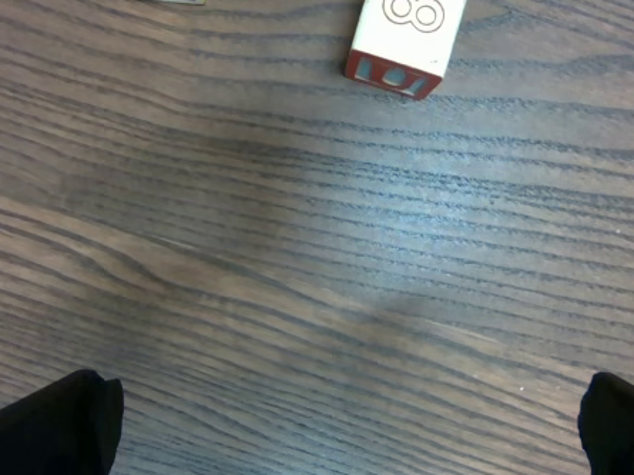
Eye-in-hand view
**Question:** To get the tool pointing straight at the cube at <412, 12>, which way do I go and by how much in millimeters? Use signs: + is right and down.
**Answer:** (24, -72)

